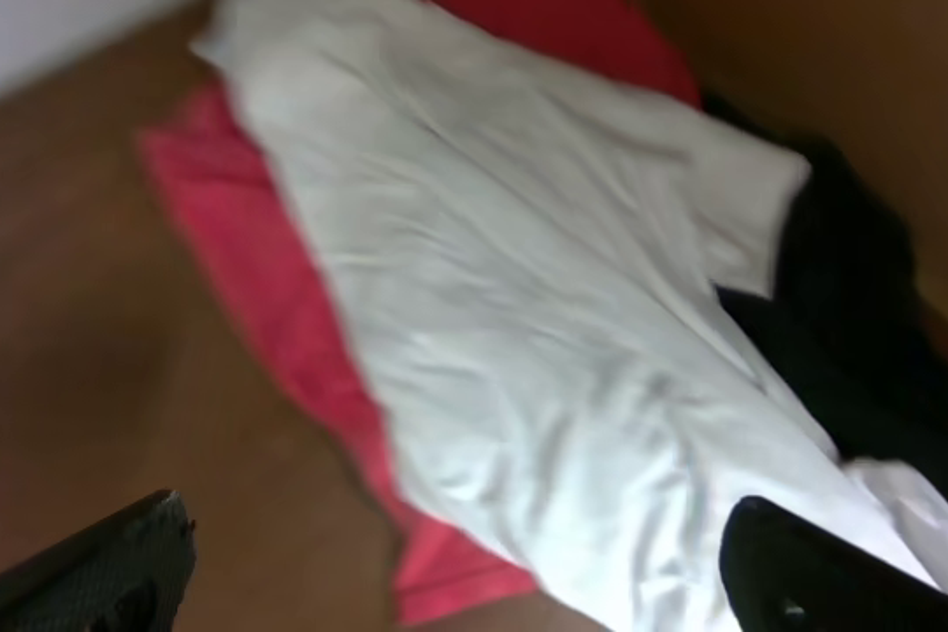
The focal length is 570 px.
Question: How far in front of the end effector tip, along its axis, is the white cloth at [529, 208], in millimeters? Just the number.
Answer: 253

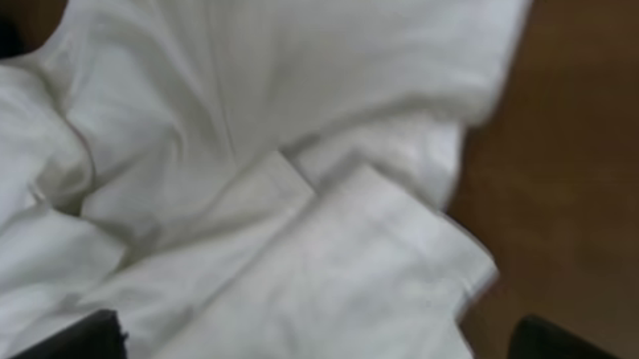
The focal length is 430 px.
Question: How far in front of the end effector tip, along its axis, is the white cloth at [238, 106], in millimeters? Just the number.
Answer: 213

